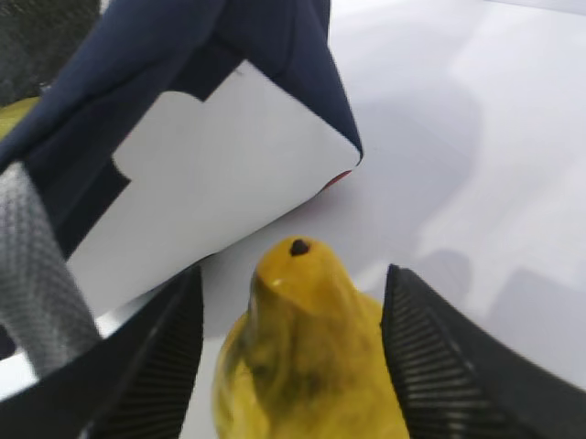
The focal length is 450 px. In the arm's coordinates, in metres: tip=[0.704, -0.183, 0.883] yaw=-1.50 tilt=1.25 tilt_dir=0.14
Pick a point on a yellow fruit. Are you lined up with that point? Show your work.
Yellow fruit: at (11, 114)
Spot straight below the gripper: (339, 421)
Offset right in the picture ≈ -0.145 m
Offset up in the picture ≈ 0.136 m
Picture right, in the arm's axes = (cos(yaw), sin(yaw)) = (cos(-1.50), sin(-1.50)) = (0.071, -0.997)
Picture up, in the arm's axes = (-sin(yaw), cos(yaw)) = (0.997, 0.071)
Move = offset right * picture right + offset up * picture up = -0.145 * (0.071, -0.997) + 0.136 * (0.997, 0.071) = (0.125, 0.154) m
Goal = tip + move = (0.704, -0.183) + (0.125, 0.154) = (0.829, -0.029) m
Distance to move = sqrt(0.125^2 + 0.154^2) = 0.198 m
Lined up (within 0.02 m)? 0.198 >= 0.02, so no
